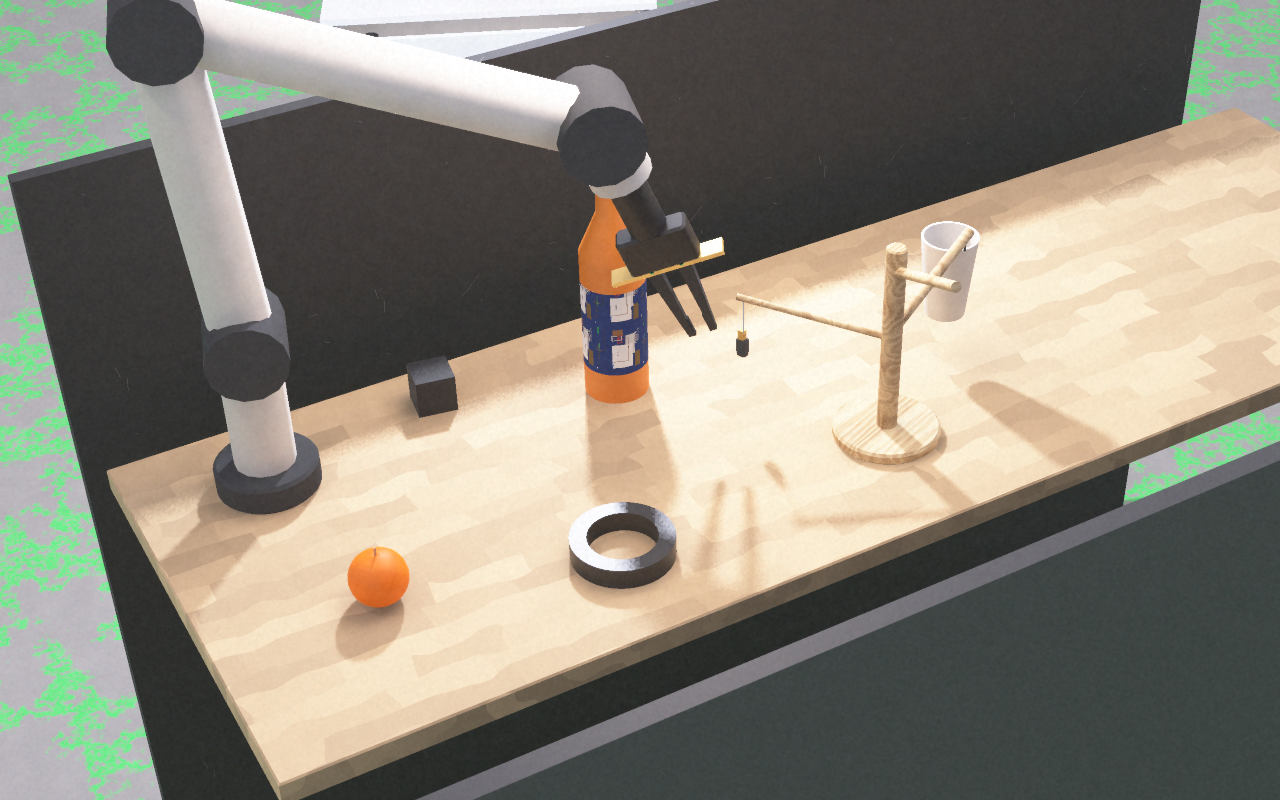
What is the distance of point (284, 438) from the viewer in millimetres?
2063

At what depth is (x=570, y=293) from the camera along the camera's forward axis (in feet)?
8.184

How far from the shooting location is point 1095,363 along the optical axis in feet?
7.444

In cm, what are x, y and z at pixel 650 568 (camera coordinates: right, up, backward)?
(1.1, -17.2, -195.7)

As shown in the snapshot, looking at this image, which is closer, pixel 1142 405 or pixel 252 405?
pixel 252 405

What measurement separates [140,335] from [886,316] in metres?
0.856

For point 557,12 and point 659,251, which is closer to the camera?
point 659,251

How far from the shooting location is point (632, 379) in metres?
2.214

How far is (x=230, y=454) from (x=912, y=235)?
37.43 inches

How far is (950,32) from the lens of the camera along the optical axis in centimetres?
259.2

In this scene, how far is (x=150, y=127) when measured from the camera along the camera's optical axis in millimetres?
1834

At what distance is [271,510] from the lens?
2.070 m

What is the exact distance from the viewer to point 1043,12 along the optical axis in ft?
8.723

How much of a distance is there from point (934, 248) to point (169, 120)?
33.63 inches

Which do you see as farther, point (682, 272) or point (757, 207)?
point (757, 207)

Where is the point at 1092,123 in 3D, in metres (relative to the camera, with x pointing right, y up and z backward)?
(0.668, 0.408, -2.822)

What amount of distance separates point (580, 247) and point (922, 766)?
80.1 cm
